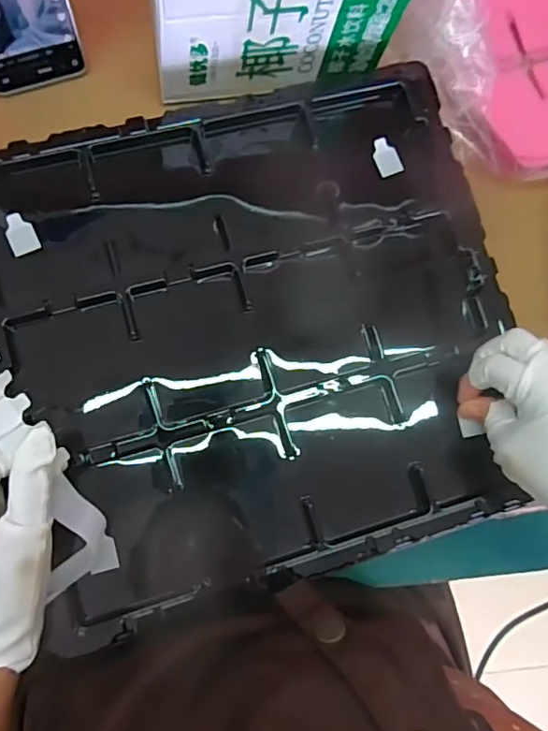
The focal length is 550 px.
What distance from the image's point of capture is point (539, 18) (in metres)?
0.52

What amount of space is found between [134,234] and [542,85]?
0.39 metres

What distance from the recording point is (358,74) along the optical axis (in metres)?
0.46

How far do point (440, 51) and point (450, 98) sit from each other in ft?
0.12

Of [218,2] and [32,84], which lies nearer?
[218,2]

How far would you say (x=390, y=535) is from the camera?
1.214 ft

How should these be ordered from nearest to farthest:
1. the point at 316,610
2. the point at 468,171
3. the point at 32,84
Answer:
the point at 316,610 → the point at 32,84 → the point at 468,171

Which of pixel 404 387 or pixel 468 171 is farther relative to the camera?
pixel 468 171

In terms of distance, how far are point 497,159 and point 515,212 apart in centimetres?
4.6

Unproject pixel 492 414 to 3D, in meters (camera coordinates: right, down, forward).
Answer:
(0.148, 0.034, 0.386)

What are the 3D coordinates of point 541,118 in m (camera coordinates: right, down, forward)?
(0.229, -0.212, 0.496)

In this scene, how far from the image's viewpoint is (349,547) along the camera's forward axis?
0.36 meters

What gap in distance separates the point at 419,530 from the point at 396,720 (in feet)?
0.47

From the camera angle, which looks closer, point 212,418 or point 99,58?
point 212,418

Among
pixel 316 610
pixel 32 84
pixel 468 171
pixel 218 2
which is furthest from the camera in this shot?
pixel 468 171

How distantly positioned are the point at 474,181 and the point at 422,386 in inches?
7.81

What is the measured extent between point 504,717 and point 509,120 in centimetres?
45.3

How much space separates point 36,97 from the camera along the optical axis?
430mm

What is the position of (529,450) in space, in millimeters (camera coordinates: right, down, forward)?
(158, 54, 352)

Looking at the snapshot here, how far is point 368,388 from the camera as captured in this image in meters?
0.39

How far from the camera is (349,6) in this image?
15.60 inches

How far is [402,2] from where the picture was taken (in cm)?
39.9

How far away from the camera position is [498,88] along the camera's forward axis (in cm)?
50.1
